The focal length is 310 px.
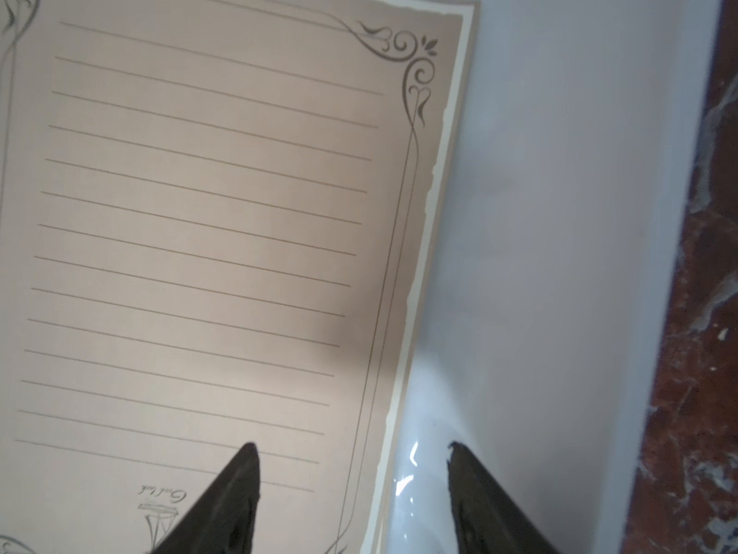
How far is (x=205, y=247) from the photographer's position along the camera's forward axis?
4.77 inches

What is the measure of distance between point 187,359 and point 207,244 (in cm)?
4.5

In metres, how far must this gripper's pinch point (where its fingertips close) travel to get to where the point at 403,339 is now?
0.048

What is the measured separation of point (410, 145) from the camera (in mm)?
125

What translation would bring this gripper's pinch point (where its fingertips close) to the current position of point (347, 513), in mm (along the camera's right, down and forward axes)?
(-5, 44, 39)

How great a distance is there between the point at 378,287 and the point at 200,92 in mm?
99

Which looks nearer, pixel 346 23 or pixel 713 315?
pixel 346 23

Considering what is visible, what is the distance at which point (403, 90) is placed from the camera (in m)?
0.123

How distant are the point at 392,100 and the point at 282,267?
2.96 inches

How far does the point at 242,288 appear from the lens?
0.406 ft

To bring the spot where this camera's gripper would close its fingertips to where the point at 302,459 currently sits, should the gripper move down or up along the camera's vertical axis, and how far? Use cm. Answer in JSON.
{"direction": "down", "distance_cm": 2.1}

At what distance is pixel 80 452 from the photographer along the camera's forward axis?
0.122 meters

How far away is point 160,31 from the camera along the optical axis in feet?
0.372

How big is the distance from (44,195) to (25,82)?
0.128ft

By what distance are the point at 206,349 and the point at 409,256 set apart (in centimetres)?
9.1

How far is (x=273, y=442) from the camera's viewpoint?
0.424ft

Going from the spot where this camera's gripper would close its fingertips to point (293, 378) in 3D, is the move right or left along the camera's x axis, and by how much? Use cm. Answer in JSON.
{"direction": "left", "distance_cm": 2.7}

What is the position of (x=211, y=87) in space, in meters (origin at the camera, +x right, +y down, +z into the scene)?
(-0.061, -0.068, 0.117)

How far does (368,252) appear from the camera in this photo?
0.127m

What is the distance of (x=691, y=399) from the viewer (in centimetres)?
15.5

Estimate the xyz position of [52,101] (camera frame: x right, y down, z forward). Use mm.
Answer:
(-120, -62, 112)

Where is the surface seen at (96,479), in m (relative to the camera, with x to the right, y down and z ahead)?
(-0.115, 0.079, 0.124)

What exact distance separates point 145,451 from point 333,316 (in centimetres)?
9.5

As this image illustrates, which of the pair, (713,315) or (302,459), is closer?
(302,459)
